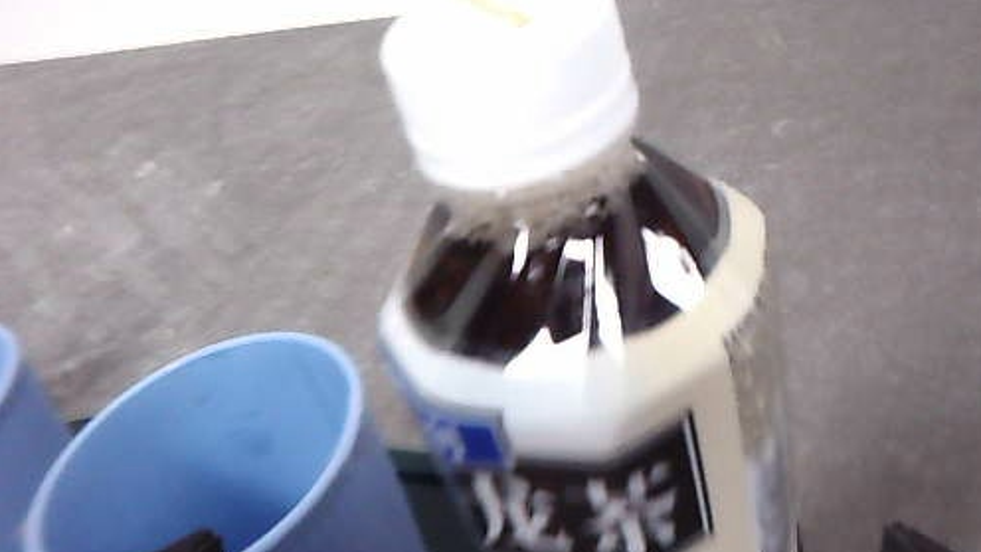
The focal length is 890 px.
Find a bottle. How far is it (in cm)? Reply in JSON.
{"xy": [580, 339], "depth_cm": 10.7}
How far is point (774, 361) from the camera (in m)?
0.116
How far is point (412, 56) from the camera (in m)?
0.102
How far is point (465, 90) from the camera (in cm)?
10.0
